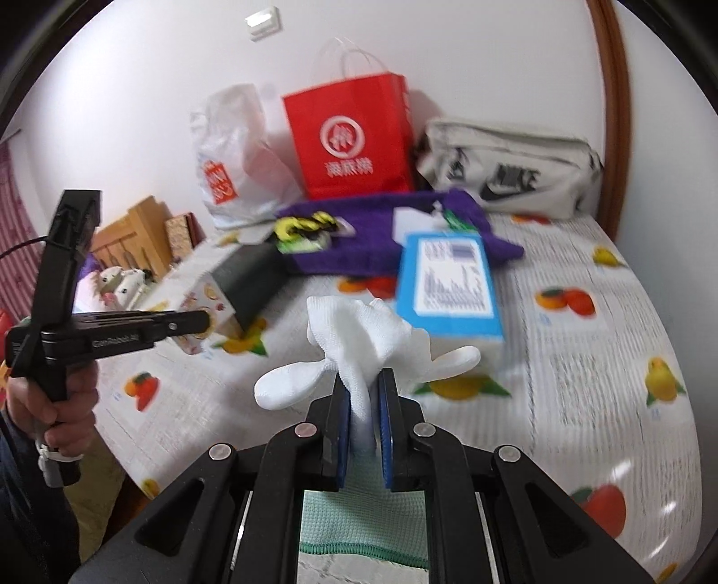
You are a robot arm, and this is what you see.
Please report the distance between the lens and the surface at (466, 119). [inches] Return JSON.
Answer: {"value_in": 15.6}
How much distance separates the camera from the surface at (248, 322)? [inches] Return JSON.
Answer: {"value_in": 12.7}
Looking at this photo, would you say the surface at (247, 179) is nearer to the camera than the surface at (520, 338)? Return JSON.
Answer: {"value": false}
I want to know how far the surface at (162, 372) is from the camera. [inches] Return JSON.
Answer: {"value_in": 11.2}
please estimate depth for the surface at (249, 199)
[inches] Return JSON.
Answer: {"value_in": 20.9}
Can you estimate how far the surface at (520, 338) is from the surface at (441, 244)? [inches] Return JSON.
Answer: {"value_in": 5.1}
